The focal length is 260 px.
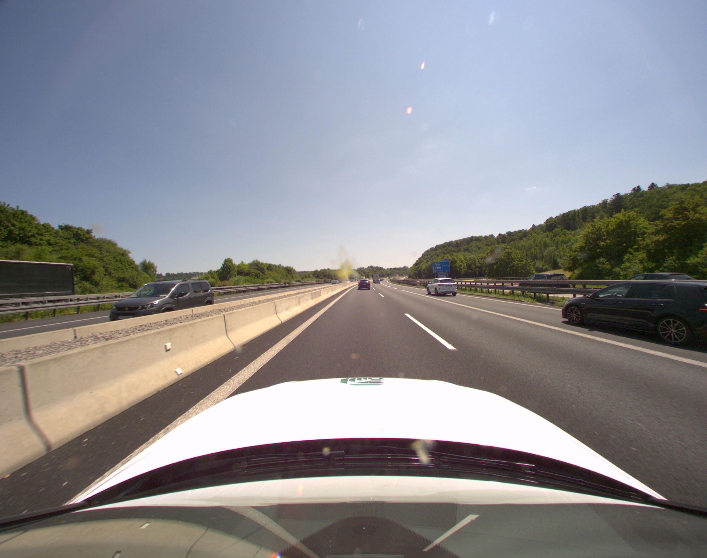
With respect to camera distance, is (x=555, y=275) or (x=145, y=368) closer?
(x=145, y=368)

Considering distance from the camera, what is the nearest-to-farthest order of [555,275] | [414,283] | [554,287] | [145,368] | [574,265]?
1. [145,368]
2. [554,287]
3. [555,275]
4. [574,265]
5. [414,283]

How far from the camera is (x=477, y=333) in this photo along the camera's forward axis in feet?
23.9

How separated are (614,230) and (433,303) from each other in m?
31.3

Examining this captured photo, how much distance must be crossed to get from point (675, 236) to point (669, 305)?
2990 centimetres

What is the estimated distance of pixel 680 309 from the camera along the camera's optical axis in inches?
228

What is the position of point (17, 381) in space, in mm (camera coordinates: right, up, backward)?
(-3065, -925, -2377)

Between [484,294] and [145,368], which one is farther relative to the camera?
[484,294]

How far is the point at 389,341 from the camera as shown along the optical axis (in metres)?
6.57

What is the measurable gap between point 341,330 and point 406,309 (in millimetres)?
6010

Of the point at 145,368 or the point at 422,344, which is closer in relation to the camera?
the point at 145,368

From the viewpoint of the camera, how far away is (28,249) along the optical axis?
34.1 metres

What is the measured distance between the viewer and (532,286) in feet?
63.1

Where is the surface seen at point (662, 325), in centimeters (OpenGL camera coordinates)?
(698, -110, -608)

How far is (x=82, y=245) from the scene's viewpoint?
46.0m

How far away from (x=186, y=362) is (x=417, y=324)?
660 cm

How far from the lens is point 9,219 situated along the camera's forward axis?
3613 cm

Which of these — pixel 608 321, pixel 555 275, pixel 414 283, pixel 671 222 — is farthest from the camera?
pixel 414 283

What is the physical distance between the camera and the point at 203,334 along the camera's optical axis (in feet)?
16.8

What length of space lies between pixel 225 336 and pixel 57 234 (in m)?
62.4

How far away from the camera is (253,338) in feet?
22.8

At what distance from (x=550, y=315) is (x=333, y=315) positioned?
890 centimetres

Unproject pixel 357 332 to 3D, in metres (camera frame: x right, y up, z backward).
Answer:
(-0.04, -1.58, -7.71)
